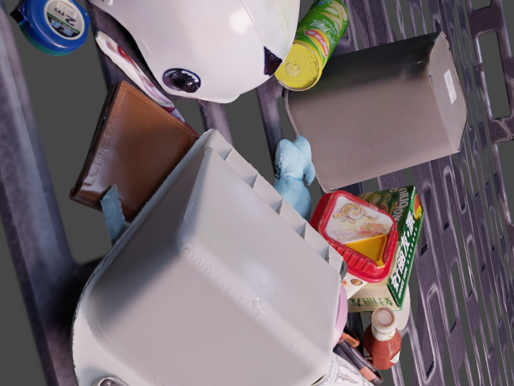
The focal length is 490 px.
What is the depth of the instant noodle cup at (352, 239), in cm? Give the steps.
Edges: (337, 190), (383, 280)
Actual size ≈ 13.7 cm
Apparent size = √((383 - 337)² + (280 - 190)²) = 101 px
Depth = focal length · actual size / apparent size = 490 · 13.7 / 101 = 66.5 cm
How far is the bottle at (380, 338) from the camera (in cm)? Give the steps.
Edges: (382, 306), (382, 370)
Actual size ≈ 9.8 cm
Apparent size = 370 - 306 = 64 px
Depth = focal length · actual size / apparent size = 490 · 9.8 / 64 = 75.0 cm
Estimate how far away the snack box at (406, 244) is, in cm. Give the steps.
Edges: (405, 186), (393, 311)
Actual size ≈ 20.5 cm
Apparent size = √((405 - 393)² + (311 - 186)²) = 126 px
Depth = focal length · actual size / apparent size = 490 · 20.5 / 126 = 79.7 cm
